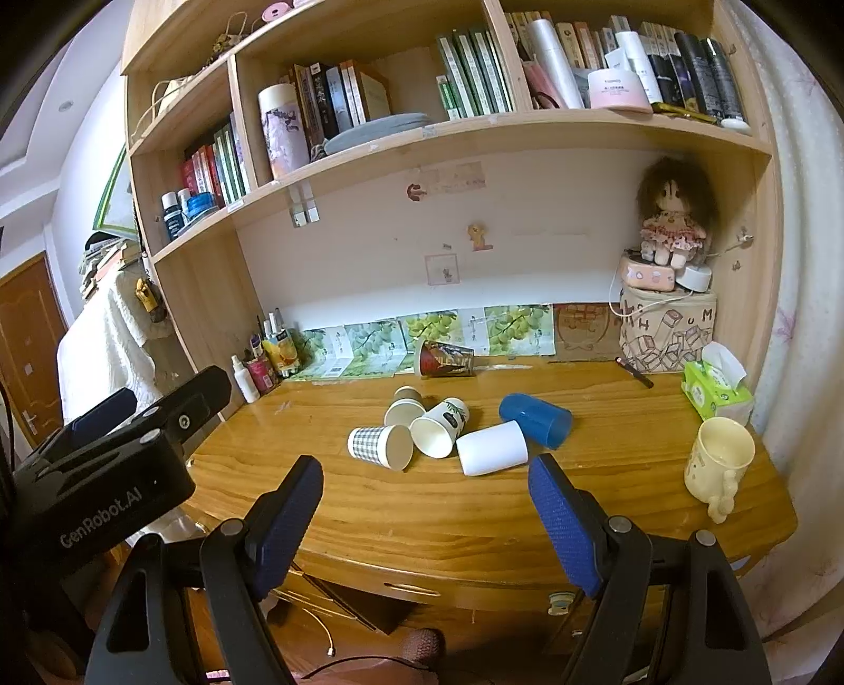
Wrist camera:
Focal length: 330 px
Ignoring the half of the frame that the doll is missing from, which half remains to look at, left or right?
right

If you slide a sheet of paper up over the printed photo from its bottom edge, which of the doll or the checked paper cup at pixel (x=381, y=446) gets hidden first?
the checked paper cup

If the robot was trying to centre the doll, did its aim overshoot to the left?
yes

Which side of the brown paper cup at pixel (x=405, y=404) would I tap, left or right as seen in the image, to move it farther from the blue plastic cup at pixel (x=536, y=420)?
right

